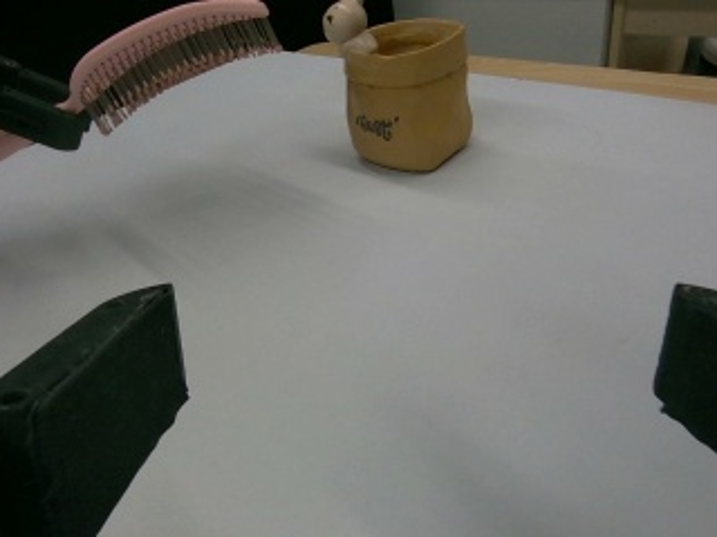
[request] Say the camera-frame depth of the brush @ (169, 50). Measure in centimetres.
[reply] 26.9 cm
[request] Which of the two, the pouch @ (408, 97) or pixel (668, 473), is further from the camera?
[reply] the pouch @ (408, 97)
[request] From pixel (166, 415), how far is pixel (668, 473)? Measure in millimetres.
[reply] 147 mm
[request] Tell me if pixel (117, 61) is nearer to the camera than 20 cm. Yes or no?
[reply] no
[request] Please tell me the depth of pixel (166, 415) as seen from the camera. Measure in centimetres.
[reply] 8.4 cm
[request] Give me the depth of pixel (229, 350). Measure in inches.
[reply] 8.9 in
